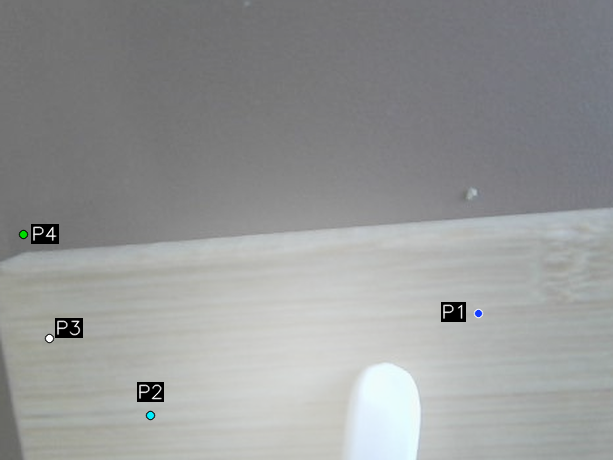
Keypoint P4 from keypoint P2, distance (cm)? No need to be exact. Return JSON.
{"value_cm": 6}
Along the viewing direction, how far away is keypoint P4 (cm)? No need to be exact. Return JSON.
{"value_cm": 17}
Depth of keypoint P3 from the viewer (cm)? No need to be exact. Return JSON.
{"value_cm": 16}
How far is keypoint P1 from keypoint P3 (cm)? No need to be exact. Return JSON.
{"value_cm": 11}
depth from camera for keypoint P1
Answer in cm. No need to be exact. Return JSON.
{"value_cm": 15}
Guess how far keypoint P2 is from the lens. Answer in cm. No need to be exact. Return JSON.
{"value_cm": 16}
